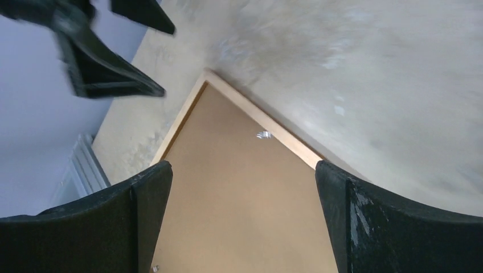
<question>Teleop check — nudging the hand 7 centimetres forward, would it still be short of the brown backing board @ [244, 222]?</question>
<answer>no</answer>
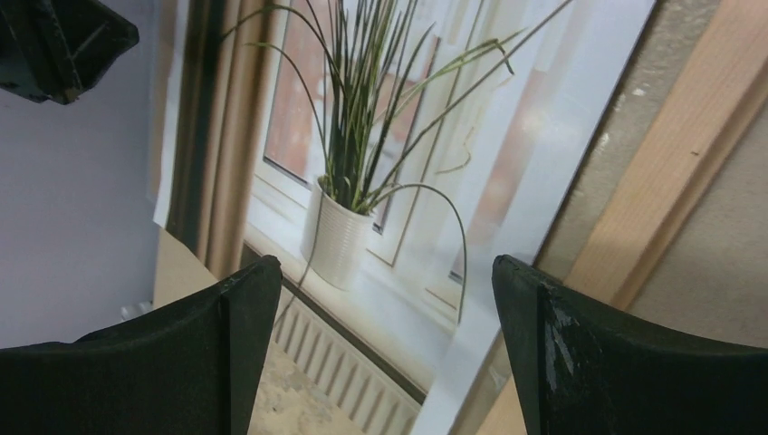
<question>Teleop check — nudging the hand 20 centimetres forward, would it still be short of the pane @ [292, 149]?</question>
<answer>no</answer>
